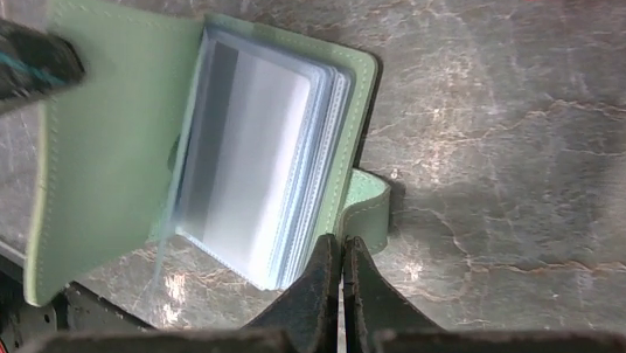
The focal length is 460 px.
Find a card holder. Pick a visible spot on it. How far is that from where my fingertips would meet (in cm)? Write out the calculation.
Where the fingertips would meet: at (341, 248), depth ~ 14.9 cm
Card holder: at (120, 154), depth ~ 16.3 cm
Ahead = object depth - fingertip depth = 16.3 - 14.9 = 1.4 cm
Right of the fingertips ~ -7.9 cm
Down from the fingertips ~ -3.2 cm
Straight-line distance = sqrt(ahead**2 + right**2 + down**2) = sqrt(1.4**2 + (-7.9)**2 + (-3.2)**2) = 8.6 cm
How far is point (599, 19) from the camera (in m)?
0.128
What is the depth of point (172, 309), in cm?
24.6
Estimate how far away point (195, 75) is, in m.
0.186
